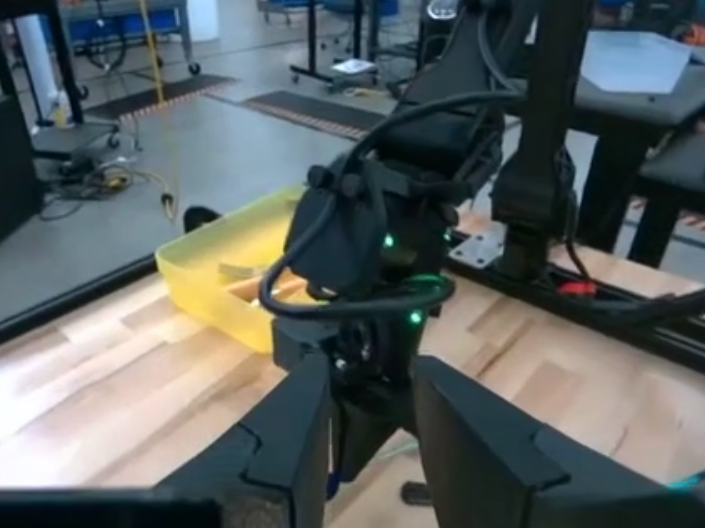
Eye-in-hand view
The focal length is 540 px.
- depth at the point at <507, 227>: 25.8 inches.
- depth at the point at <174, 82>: 190.6 inches.
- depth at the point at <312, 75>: 191.8 inches.
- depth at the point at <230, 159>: 133.9 inches.
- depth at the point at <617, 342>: 23.7 inches.
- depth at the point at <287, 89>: 187.4 inches.
